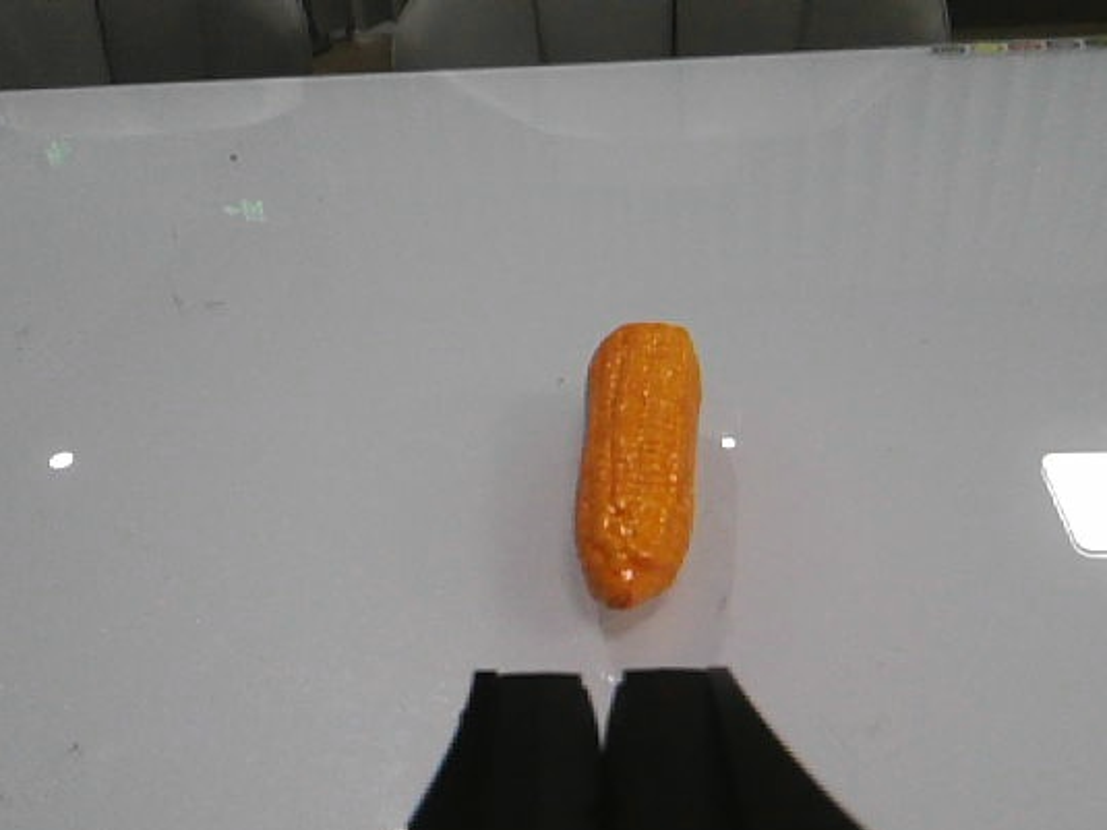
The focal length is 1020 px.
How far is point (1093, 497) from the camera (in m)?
0.367
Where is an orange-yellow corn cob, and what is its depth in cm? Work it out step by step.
Pixel: (642, 394)
Edge pixels: (583, 462), (694, 468)
Size in the image = sqrt((694 - 583)**2 + (468 - 462)**2) = 111 px
True size ~ 3.7 cm
Distance = focal length * true size / size in the image = 1020 * 3.7 / 111 = 34.0 cm
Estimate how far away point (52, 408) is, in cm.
44.8
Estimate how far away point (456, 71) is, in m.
0.818
